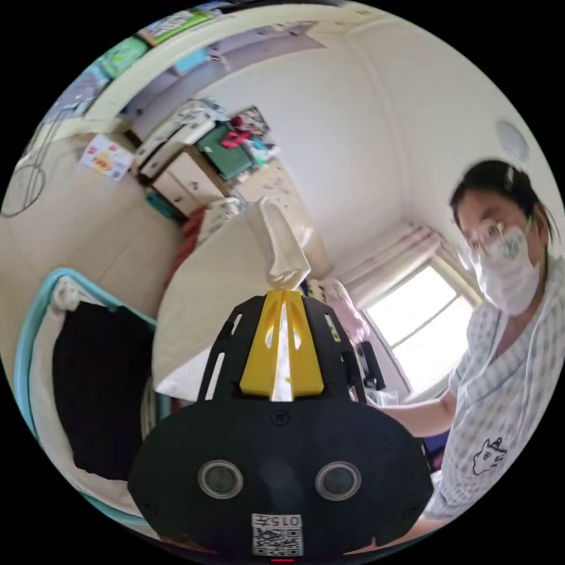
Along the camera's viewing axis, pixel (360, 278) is 2.46 meters out.
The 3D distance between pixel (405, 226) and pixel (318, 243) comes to 1.85 meters.
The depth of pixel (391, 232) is 2.61 meters.
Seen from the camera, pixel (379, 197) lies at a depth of 2.12 meters.
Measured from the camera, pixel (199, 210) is 1.10 meters away.
